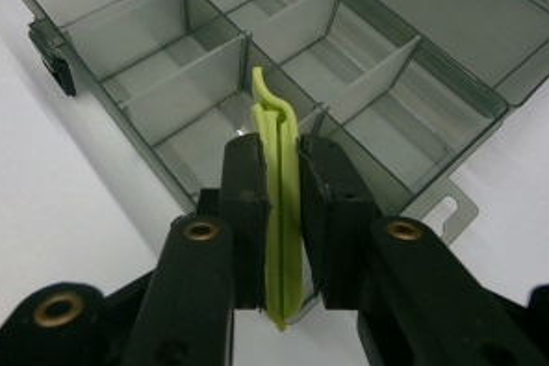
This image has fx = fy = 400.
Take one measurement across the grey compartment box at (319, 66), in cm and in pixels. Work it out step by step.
True size ≈ 25.8 cm
Opposite edges: (32, 31), (533, 92)
Size in the image = √((533 - 32)² + (92 - 31)²) = 505 px
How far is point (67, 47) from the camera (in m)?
0.17
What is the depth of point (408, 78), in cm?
21.5
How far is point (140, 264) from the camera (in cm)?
16.8
